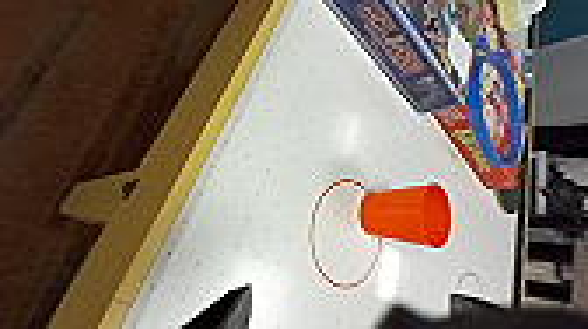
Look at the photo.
Tip to tip, the orange cup located at [404, 215] measures about 10.2 cm.
Width-wise, the orange cup located at [404, 215] comes in at 5.2 cm.
